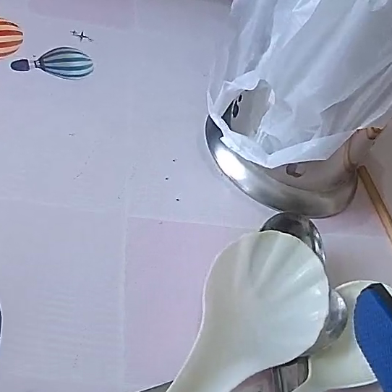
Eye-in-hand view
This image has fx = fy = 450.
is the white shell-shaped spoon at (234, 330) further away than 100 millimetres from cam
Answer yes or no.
Yes

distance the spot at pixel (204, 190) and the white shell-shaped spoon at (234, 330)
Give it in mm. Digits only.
101

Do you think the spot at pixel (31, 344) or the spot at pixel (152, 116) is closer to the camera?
spot at pixel (31, 344)

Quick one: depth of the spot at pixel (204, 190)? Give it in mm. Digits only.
277

